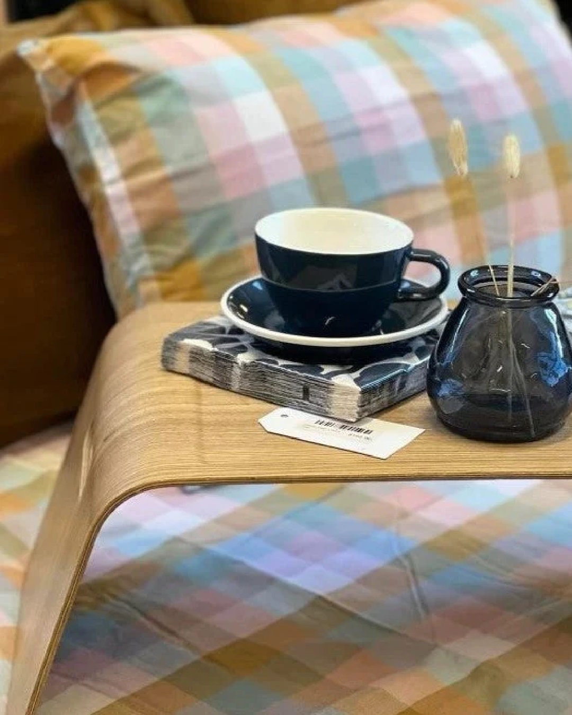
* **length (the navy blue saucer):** 147mm
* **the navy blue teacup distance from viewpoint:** 1026mm
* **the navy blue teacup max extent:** 125mm
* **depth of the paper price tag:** 985mm
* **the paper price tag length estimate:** 99mm
